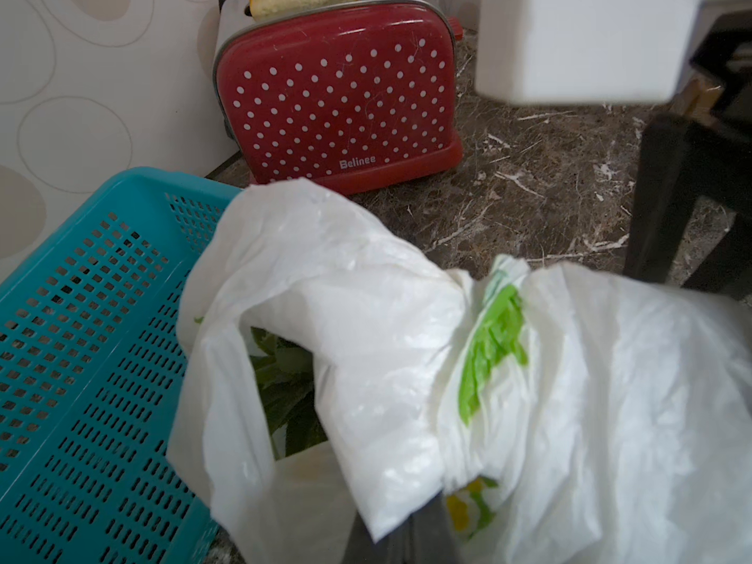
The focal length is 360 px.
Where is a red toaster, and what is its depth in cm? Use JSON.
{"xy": [332, 80], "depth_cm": 34.7}
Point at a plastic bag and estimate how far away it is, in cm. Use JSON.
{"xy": [568, 394], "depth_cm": 7.7}
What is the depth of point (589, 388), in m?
0.08
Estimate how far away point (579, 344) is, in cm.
8.3
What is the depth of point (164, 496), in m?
0.30
